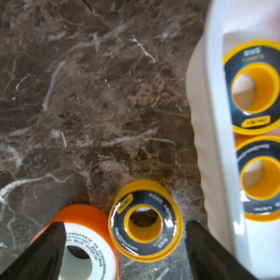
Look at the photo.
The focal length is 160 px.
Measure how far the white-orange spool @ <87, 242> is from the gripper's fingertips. ~43 mm
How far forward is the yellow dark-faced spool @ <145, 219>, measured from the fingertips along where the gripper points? ~30 mm
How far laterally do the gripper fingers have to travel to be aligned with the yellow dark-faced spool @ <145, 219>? right 18 mm
